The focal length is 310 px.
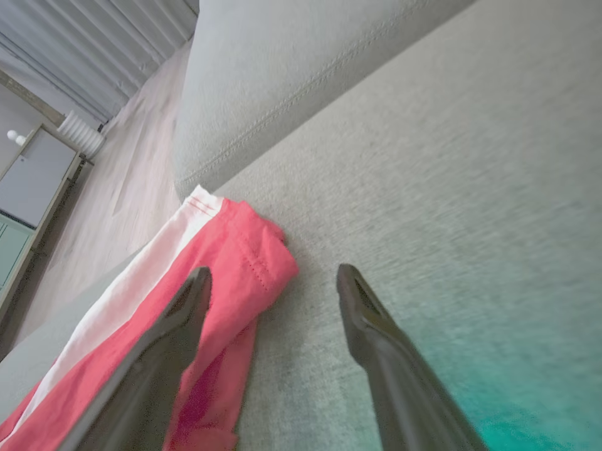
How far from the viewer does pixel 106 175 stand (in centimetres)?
210.2

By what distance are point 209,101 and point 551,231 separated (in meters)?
0.446

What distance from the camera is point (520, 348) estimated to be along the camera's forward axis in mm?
89

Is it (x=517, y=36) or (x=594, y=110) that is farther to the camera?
(x=517, y=36)

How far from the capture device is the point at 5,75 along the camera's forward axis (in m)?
2.309

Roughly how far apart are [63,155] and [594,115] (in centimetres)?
299.9

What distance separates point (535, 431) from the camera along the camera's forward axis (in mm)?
77

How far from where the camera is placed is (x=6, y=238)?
166.0 centimetres

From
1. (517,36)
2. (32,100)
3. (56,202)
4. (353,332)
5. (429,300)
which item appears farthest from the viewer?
(32,100)

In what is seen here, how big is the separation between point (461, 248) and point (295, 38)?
1.210ft

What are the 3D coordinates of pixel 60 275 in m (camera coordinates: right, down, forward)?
(-1.344, 0.274, 1.578)

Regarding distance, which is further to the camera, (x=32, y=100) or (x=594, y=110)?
(x=32, y=100)

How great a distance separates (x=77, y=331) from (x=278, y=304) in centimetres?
16.0

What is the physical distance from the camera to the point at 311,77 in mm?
371

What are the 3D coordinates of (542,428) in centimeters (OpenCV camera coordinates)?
(6.1, 5.1, 7.7)

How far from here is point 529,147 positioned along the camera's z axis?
12.4 cm

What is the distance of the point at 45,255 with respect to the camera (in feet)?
6.459

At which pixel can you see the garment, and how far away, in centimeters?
[238,262], 14.8 centimeters
